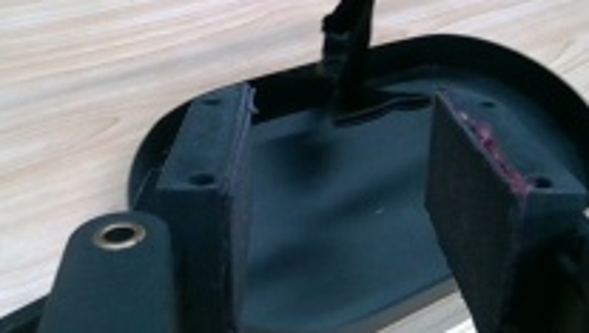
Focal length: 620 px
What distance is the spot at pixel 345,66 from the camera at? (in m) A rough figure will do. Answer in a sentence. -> In camera coordinates, the spot at pixel 345,66 has a depth of 0.32m.
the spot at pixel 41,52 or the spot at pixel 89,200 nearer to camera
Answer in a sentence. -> Between the spot at pixel 89,200 and the spot at pixel 41,52, the nearer to the camera turns out to be the spot at pixel 89,200.
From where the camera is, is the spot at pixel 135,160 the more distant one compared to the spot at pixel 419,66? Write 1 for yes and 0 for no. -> 0
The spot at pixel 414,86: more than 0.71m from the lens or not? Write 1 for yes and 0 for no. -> 0
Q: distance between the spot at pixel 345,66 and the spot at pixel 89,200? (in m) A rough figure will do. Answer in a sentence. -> As the crow flies, the spot at pixel 345,66 to the spot at pixel 89,200 is 0.15m.
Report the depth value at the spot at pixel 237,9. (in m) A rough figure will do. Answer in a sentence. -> Looking through the camera, the spot at pixel 237,9 is about 0.45m away.
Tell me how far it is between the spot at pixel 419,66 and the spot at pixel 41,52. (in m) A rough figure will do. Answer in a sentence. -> The actual distance between the spot at pixel 419,66 and the spot at pixel 41,52 is close to 0.26m.
